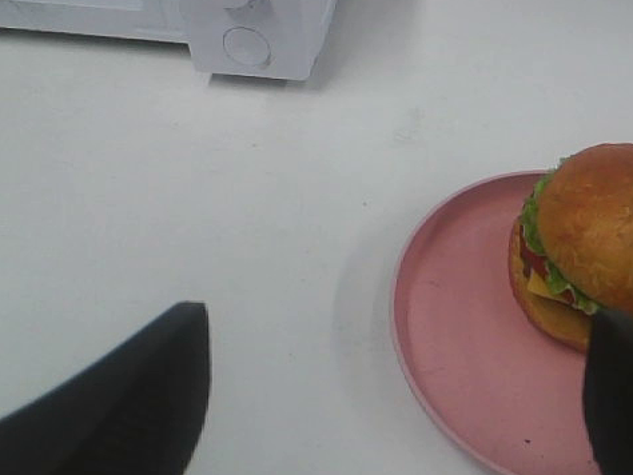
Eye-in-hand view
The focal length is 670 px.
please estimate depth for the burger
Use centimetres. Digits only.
33.1

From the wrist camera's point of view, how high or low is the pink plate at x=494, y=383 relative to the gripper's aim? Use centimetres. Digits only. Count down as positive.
+16.4

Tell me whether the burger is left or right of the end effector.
right

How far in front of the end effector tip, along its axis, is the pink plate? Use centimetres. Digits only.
20.3

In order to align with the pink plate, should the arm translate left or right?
right

